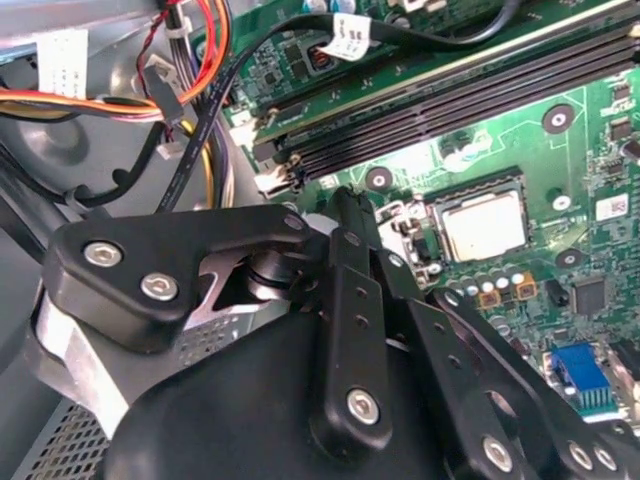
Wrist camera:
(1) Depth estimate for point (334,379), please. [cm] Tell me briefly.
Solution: Relative to the camera, point (334,379) sits at a depth of 6.5 centimeters.
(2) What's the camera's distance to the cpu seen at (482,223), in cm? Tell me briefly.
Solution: The camera sees the cpu seen at (482,223) at a depth of 17.8 centimeters.
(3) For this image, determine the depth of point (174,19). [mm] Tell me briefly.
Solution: The distance from the camera to point (174,19) is 128 millimeters.
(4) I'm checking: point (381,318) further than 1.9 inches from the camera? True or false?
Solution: true
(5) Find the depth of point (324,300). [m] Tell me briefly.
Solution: Point (324,300) has a depth from the camera of 0.091 meters.
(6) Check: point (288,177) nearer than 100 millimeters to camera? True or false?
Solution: false
